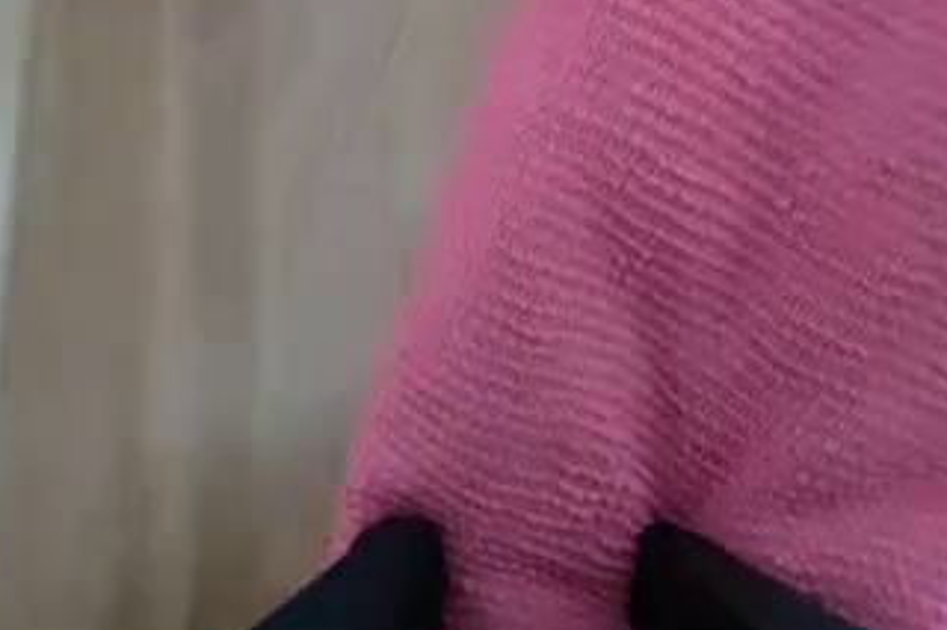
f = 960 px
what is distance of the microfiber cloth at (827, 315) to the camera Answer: Roughly 9 cm.
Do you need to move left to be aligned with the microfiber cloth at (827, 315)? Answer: no
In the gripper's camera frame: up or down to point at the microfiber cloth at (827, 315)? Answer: In the picture, up.
